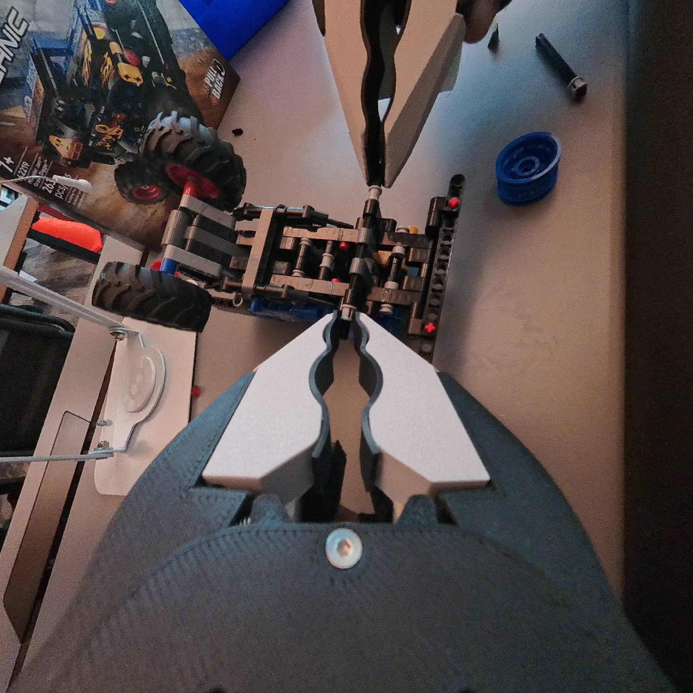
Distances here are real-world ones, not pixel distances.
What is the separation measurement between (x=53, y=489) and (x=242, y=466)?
51.4 cm

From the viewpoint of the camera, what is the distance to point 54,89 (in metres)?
0.276

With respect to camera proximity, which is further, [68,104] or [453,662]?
[68,104]

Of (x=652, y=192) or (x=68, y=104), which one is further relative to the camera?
(x=68, y=104)

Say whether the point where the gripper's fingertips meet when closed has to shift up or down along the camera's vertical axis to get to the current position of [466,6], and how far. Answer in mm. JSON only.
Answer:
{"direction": "up", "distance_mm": 113}

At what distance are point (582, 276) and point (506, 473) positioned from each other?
13.6 cm

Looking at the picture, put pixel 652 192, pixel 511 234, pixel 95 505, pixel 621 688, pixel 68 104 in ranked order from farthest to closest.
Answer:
1. pixel 95 505
2. pixel 68 104
3. pixel 511 234
4. pixel 652 192
5. pixel 621 688

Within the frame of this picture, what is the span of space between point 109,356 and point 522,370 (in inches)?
19.03

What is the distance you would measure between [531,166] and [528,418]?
0.461 ft

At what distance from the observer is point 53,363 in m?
1.087

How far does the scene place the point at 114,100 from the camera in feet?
1.014

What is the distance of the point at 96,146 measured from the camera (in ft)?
1.021

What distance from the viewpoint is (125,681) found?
0.037 meters

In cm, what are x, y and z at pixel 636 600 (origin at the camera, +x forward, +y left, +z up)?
(10.9, -10.9, -9.5)

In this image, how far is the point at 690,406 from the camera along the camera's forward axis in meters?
0.108

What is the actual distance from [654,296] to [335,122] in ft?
0.920

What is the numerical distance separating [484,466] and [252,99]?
18.69 inches

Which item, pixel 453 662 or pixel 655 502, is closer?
pixel 453 662

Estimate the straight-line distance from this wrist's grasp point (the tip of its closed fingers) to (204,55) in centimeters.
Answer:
43.0

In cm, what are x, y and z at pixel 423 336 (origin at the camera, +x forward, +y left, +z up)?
(14.0, -3.7, 0.5)

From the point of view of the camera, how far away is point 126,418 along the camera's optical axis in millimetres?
326

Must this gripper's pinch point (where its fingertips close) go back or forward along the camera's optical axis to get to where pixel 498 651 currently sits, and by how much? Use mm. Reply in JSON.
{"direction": "back", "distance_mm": 113}

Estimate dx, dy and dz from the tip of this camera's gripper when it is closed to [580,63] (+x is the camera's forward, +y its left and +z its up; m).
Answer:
(0.022, -0.140, 0.154)

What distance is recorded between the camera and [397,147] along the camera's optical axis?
0.140 metres

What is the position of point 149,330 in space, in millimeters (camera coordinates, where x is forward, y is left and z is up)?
(352, 238, 19)

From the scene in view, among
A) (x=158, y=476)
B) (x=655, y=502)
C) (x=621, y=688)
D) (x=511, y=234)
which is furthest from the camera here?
(x=511, y=234)

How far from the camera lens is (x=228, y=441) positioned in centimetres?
7.2
